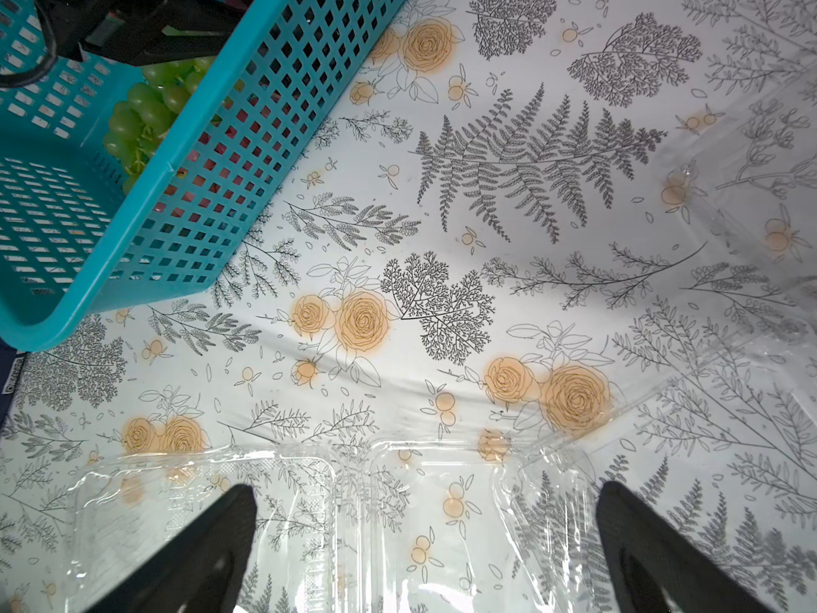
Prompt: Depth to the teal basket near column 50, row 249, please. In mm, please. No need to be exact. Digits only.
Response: 229

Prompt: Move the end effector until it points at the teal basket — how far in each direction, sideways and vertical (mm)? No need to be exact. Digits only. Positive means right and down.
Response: (-245, -15)

